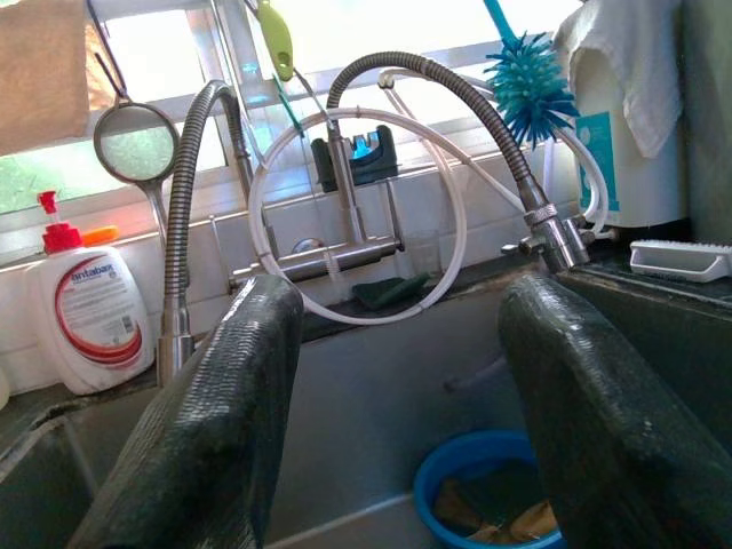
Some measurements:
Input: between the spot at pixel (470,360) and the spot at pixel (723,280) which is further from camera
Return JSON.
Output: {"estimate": "spot at pixel (470,360)"}
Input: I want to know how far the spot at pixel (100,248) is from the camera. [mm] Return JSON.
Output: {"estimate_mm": 426}
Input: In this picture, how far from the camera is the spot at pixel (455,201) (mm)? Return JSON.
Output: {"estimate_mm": 524}
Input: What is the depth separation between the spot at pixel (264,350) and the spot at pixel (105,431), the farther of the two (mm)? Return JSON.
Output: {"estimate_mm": 341}
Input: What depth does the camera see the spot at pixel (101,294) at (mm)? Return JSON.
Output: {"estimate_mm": 418}
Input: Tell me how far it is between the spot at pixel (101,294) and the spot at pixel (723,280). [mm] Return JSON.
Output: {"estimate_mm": 535}
